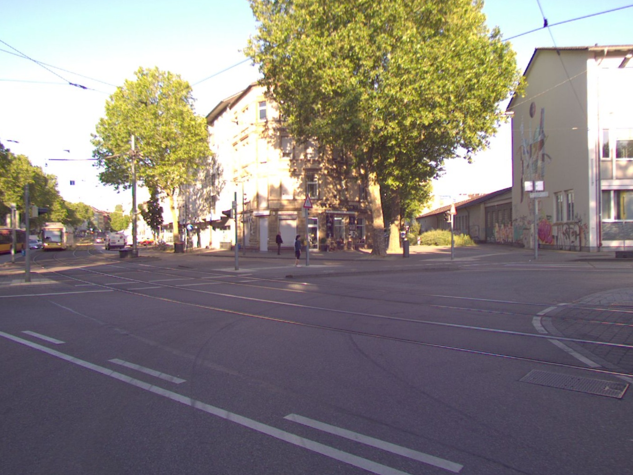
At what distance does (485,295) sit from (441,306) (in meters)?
2.26

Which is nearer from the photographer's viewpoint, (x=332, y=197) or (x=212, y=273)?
(x=212, y=273)

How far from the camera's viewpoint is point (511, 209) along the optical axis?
4415 cm

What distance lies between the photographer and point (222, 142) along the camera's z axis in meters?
52.8

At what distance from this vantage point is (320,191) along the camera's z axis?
42087mm

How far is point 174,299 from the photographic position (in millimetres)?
11912

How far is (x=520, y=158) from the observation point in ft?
132

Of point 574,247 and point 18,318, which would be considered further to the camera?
point 574,247

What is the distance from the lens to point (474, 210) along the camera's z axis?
55.3 meters

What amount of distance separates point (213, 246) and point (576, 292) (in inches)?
1982

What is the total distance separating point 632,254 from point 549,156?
40.9ft

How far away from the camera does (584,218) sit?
29454 mm

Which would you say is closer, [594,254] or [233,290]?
[233,290]

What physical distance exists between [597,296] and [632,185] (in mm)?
22297

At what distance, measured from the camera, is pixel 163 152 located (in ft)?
153

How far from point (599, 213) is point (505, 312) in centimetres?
2412

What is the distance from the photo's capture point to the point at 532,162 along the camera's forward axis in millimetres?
37285

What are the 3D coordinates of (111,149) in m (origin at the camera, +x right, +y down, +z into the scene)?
(-20.43, -8.50, 46.76)

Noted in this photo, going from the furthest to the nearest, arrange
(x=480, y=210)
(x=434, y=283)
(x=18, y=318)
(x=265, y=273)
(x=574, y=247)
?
(x=480, y=210) > (x=574, y=247) > (x=265, y=273) > (x=434, y=283) > (x=18, y=318)

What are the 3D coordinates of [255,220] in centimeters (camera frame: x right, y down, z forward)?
(-557, -150, 4271)

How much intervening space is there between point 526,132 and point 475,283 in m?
29.1

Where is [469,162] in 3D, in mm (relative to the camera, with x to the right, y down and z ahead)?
(11835, -5650, 36143)

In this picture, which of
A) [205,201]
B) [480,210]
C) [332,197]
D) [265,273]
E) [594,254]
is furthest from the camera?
[205,201]
